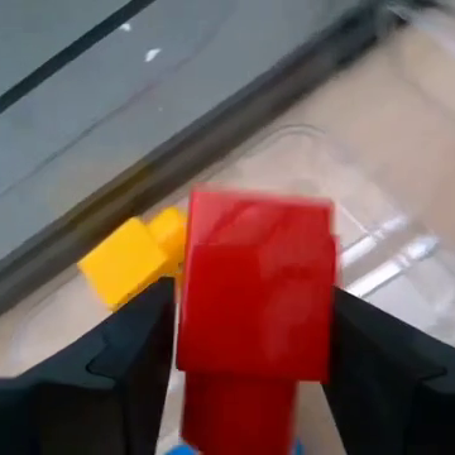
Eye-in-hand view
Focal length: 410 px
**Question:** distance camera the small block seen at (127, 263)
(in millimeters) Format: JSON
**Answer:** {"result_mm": 199}

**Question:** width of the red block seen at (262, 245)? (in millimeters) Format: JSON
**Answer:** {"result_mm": 29}

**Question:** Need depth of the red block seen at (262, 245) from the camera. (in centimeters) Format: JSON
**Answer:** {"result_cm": 8.3}

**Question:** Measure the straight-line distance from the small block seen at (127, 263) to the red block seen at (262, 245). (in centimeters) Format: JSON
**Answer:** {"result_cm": 12.6}

